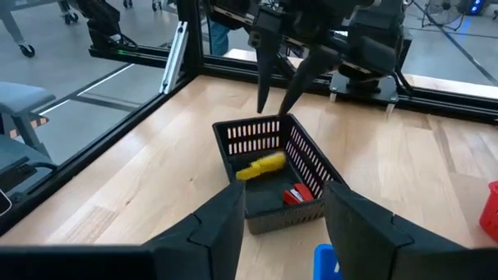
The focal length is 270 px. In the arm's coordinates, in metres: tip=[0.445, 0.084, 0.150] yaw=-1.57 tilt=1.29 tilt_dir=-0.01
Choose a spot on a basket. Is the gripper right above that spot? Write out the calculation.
Basket: at (279, 177)
Going straight down, the gripper lands: below the picture
Offset right in the picture ≈ 0.016 m
Offset up in the picture ≈ 0.175 m
Picture right, in the arm's axes = (cos(yaw), sin(yaw)) = (cos(-1.57), sin(-1.57)) = (0.001, -1.000)
Picture up, in the arm's axes = (-sin(yaw), cos(yaw)) = (1.000, 0.001)
Move = offset right × picture right + offset up × picture up = 0.016 × (0.001, -1.000) + 0.175 × (1.000, 0.001) = (0.175, -0.016) m
Goal = tip + move = (0.445, 0.084) + (0.175, -0.016) = (0.620, 0.068) m
Distance to move = √(0.175² + (-0.016)²) = 0.176 m
Lined up (within 0.02 m)? 0.176 ≥ 0.02, so no
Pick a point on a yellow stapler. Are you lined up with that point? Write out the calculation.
Yellow stapler: at (262, 167)
Going straight down, the gripper lands: below the picture
Offset right in the picture ≈ -0.006 m
Offset up in the picture ≈ 0.180 m
Picture right, in the arm's axes = (cos(yaw), sin(yaw)) = (cos(-1.57), sin(-1.57)) = (0.001, -1.000)
Picture up, in the arm's axes = (-sin(yaw), cos(yaw)) = (1.000, 0.001)
Move = offset right × picture right + offset up × picture up = -0.006 × (0.001, -1.000) + 0.180 × (1.000, 0.001) = (0.180, 0.006) m
Goal = tip + move = (0.445, 0.084) + (0.180, 0.006) = (0.625, 0.090) m
Distance to move = √(0.180² + 0.006²) = 0.180 m
Lined up (within 0.02 m)? 0.180 ≥ 0.02, so no
